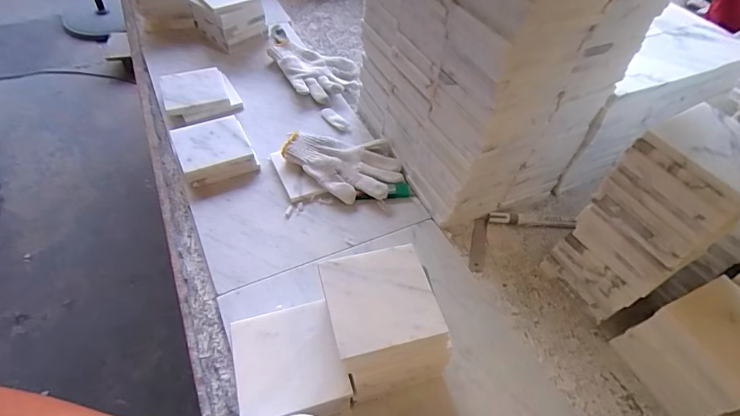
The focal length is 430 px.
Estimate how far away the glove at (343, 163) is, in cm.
64.2
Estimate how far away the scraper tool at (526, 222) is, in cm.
61.1
